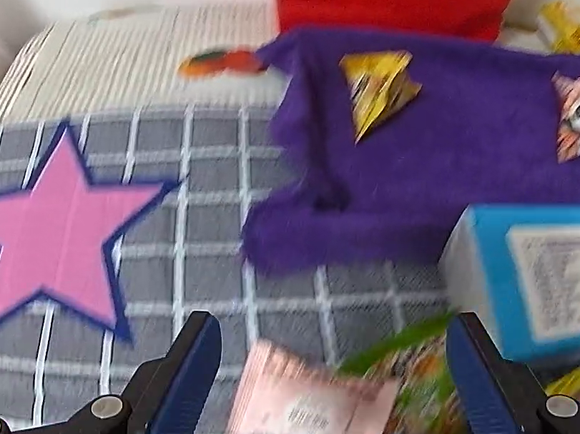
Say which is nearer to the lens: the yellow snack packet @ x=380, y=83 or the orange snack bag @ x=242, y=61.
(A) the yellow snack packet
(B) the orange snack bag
A
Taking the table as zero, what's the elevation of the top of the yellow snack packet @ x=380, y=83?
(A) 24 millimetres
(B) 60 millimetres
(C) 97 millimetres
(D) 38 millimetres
B
